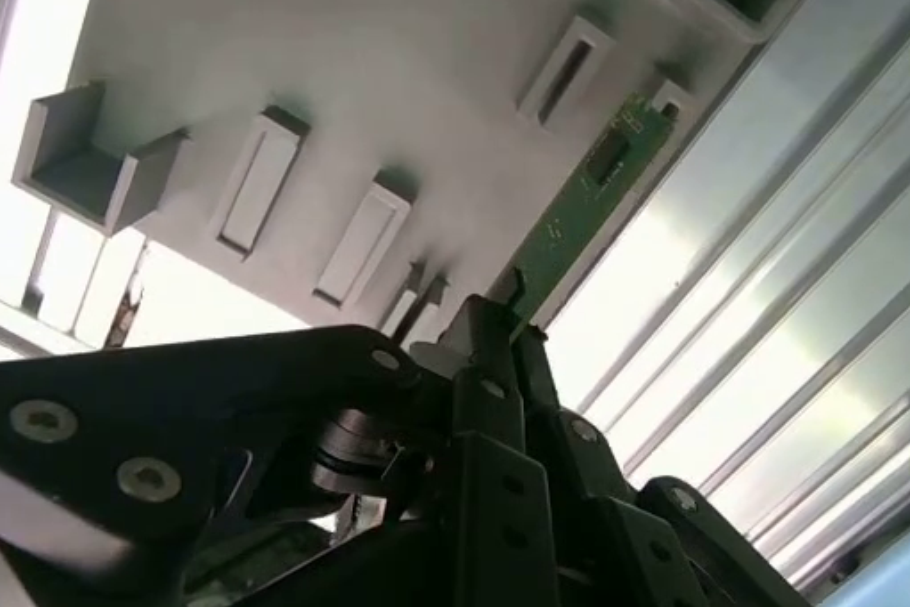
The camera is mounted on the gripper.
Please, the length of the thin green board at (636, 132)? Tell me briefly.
In real life, the thin green board at (636, 132) is about 5.3cm long.
